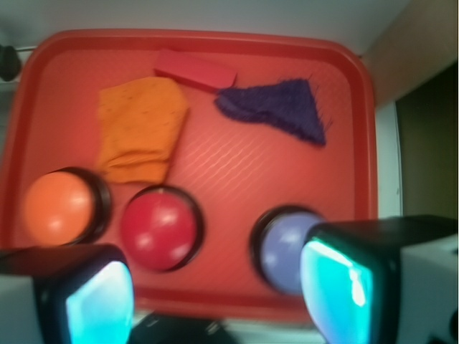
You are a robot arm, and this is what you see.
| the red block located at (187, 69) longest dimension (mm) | 90 |
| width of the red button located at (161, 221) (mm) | 78 |
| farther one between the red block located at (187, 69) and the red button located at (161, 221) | red block |
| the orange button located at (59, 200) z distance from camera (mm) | 223 |
